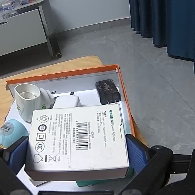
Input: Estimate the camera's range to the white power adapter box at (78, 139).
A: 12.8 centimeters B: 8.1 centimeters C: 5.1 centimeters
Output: A
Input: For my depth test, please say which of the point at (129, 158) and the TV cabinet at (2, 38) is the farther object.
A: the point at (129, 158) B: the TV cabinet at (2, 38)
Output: B
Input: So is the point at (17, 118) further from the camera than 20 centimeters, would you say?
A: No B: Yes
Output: B
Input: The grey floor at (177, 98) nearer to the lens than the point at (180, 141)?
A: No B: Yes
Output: A
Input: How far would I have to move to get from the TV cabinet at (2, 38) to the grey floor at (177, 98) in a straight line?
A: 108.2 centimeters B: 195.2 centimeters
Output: A
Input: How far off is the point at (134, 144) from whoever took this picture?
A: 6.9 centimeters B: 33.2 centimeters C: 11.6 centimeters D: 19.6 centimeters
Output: C
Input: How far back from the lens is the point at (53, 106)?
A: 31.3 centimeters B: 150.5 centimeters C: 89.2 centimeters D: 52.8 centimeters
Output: A
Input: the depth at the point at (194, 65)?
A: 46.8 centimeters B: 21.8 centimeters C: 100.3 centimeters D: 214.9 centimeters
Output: C
